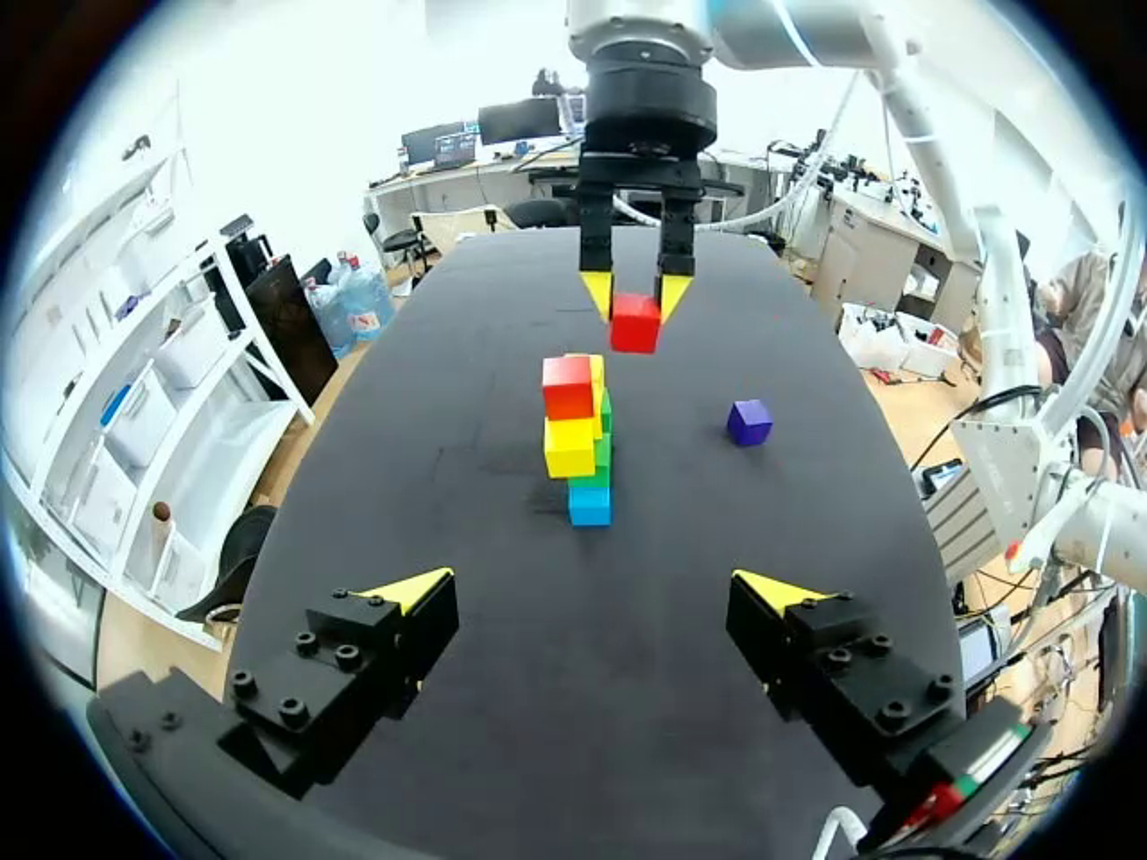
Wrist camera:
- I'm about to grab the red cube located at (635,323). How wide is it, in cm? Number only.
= 3.2
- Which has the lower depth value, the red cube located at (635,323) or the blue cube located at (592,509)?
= red cube
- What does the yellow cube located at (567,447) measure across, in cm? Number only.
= 3.0
